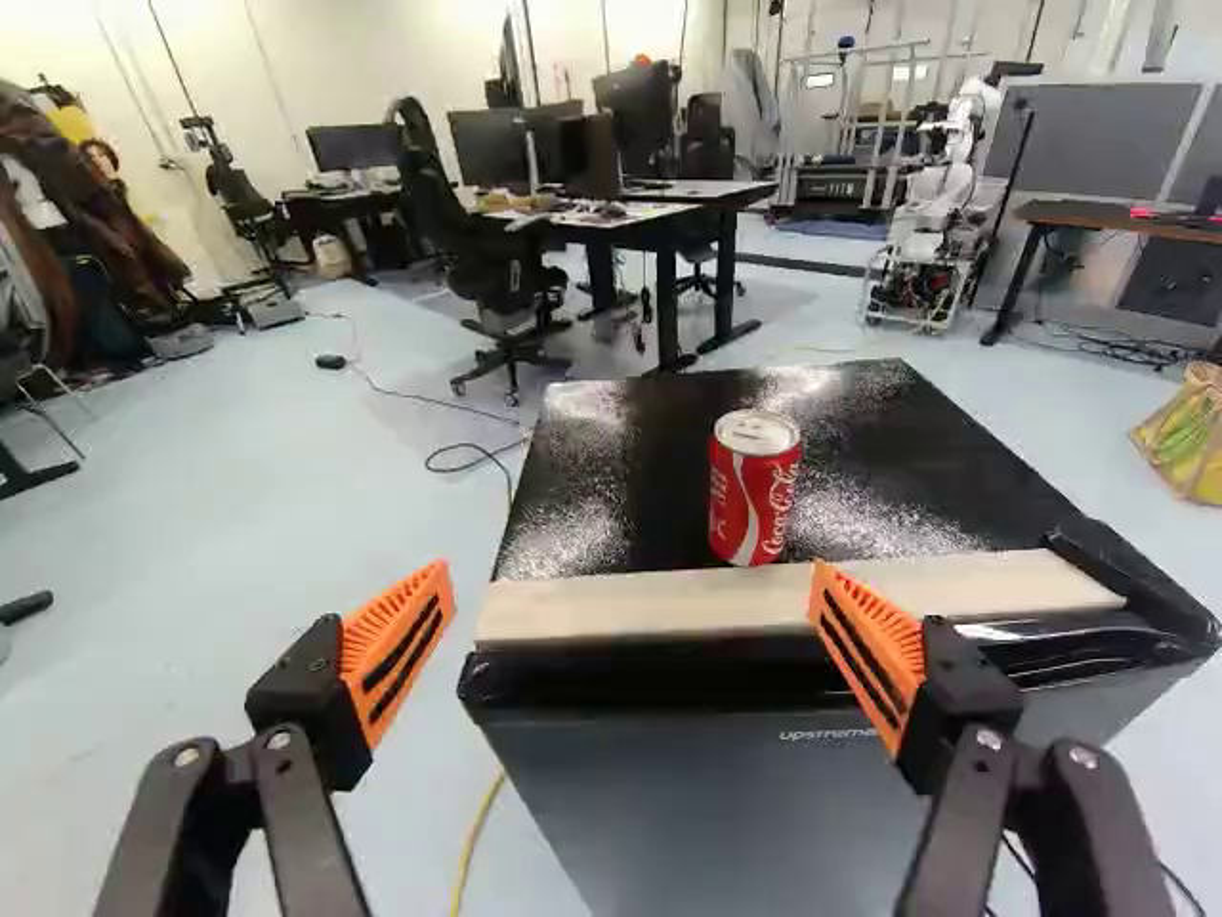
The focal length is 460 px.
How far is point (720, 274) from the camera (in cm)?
250.4
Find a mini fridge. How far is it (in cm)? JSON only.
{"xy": [707, 801], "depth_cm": 37.1}
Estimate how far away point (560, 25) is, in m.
5.217
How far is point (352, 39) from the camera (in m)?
4.252
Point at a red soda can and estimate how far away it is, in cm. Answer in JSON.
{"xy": [755, 491], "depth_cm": 29.6}
